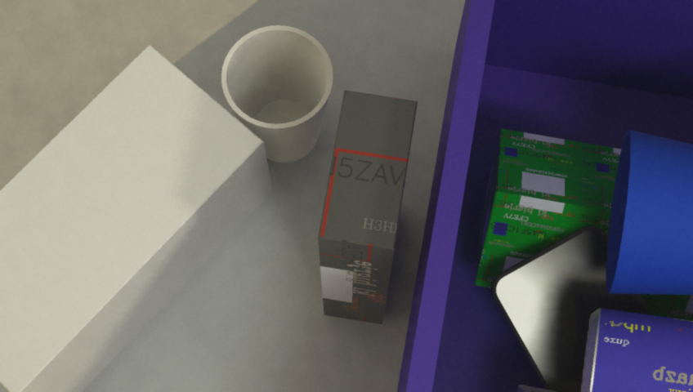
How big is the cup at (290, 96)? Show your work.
Real span ≈ 8.1 cm
Opposite edges: (245, 35), (318, 134)
Span in the image = √((318 - 245)² + (134 - 35)²) = 123 px
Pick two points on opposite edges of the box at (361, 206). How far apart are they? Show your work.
Real span ≈ 3.8 cm
Opposite edges: (324, 201), (399, 212)
Span in the image = √((399 - 324)² + (212 - 201)²) = 76 px
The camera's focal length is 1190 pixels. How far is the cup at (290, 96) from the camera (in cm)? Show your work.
Depth = focal length · real span / span in the image = 1190 · 8.1 / 123 = 78.4 cm
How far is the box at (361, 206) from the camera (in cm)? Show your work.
Depth = focal length · real span / span in the image = 1190 · 3.8 / 76 = 59.5 cm
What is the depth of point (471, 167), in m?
0.80
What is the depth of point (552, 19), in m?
0.74
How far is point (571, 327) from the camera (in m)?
0.69
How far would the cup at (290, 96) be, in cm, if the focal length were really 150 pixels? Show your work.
Depth = focal length · real span / span in the image = 150 · 8.1 / 123 = 9.9 cm
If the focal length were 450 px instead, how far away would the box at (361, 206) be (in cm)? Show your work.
Depth = focal length · real span / span in the image = 450 · 3.8 / 76 = 22.5 cm
